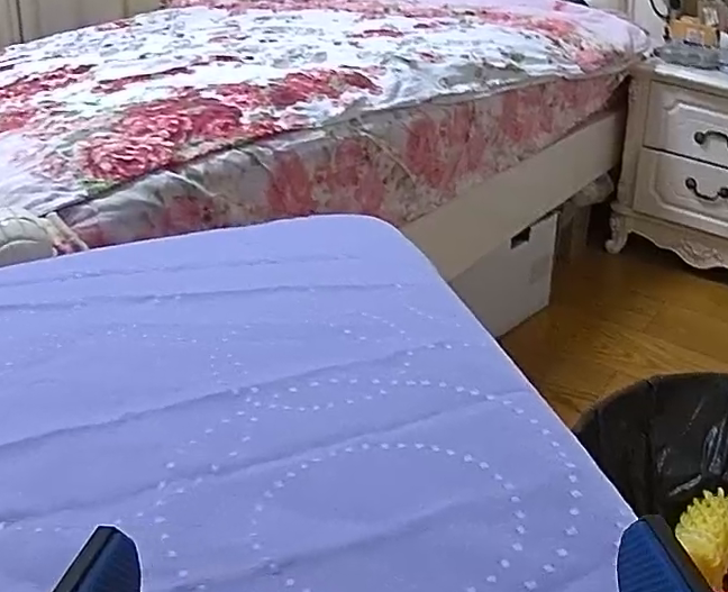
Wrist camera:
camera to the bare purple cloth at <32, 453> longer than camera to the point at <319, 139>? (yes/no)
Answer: no
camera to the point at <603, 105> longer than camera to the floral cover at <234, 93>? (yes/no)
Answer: yes
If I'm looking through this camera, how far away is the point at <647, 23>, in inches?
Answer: 73.4 in
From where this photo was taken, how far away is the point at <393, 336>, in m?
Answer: 0.356 m
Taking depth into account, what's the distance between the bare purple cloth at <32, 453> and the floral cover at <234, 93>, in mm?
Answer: 660 mm
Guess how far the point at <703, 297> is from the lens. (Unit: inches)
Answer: 65.0 in
